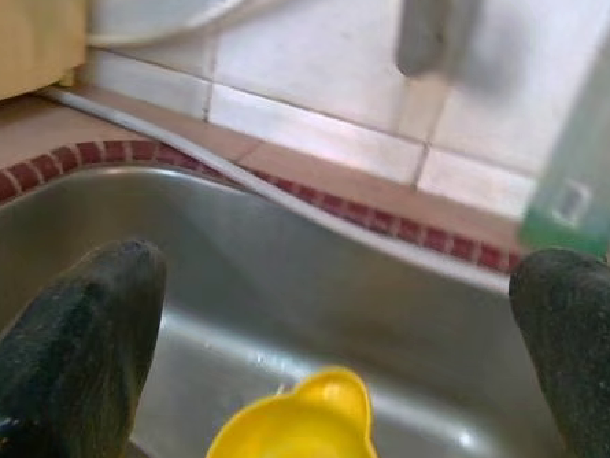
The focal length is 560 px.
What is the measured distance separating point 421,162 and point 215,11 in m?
0.204

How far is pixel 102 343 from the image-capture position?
0.227 ft

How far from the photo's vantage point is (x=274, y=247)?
0.409m

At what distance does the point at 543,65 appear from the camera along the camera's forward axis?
0.400m

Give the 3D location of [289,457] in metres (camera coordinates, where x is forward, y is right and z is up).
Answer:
(0.338, -0.010, -0.141)

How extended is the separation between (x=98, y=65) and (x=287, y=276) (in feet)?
0.868

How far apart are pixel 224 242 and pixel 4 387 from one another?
36.4 centimetres

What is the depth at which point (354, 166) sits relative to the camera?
466mm

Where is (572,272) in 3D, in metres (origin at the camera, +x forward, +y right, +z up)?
(0.088, 0.042, -0.007)

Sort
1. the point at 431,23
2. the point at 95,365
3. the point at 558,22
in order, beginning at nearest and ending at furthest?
the point at 95,365 → the point at 431,23 → the point at 558,22

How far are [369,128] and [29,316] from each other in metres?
0.406

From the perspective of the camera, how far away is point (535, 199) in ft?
1.314

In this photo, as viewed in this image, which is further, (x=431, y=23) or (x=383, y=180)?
(x=383, y=180)

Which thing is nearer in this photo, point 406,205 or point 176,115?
point 406,205

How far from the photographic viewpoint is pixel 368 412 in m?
0.318

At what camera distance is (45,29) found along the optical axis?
40.3 cm

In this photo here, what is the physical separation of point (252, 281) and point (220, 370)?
77 millimetres

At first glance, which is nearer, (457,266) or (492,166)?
(457,266)

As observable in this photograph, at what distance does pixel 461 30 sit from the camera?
1.318 feet

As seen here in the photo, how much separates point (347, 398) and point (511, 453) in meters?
0.142

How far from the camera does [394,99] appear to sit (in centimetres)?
43.8

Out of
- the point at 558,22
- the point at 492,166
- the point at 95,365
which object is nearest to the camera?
the point at 95,365

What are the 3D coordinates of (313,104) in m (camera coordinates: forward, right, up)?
(0.458, 0.006, 0.103)
